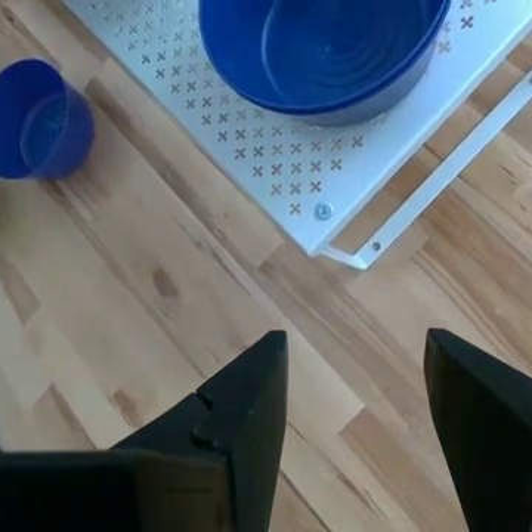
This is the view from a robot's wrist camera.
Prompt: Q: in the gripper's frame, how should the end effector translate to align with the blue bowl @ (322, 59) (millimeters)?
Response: left: 8 / up: 70

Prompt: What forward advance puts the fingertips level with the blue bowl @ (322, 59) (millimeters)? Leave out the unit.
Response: 177

